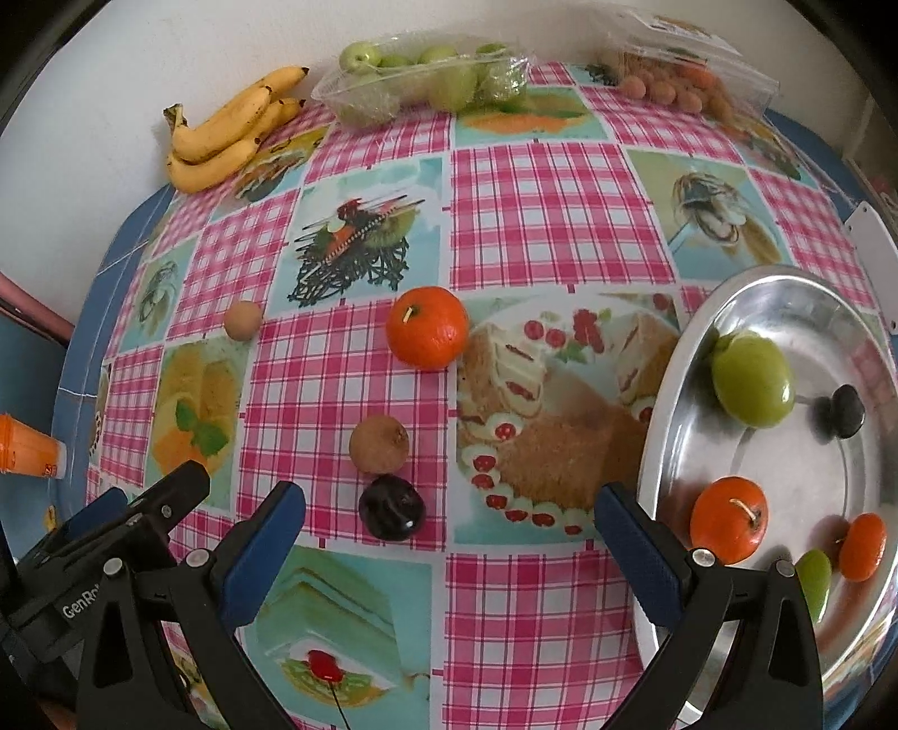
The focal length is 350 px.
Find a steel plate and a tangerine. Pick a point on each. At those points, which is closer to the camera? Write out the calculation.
Steel plate: at (672, 394), depth ≈ 10.7 cm
Tangerine: at (428, 327), depth ≈ 14.0 cm
Depths: 10.7 < 14.0
Closer: steel plate
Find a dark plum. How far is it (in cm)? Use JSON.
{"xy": [390, 507], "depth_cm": 12.8}
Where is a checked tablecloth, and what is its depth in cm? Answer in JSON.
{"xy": [504, 226], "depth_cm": 18.2}
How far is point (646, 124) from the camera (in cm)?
18.7
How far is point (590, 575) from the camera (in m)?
0.123
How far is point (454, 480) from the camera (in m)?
0.149
